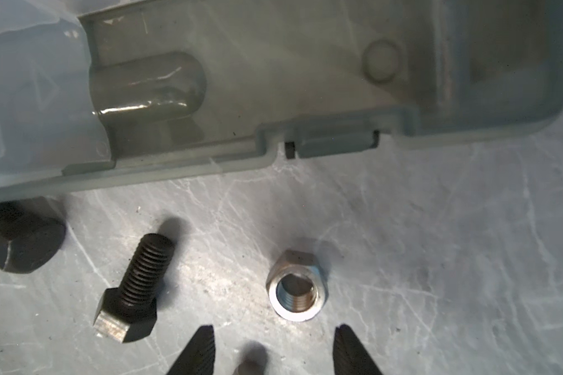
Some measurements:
Give me the depth of the shiny silver nut at (295, 282).
12.6 cm

I need the width of the shiny silver nut at (295, 282).
2.4 cm

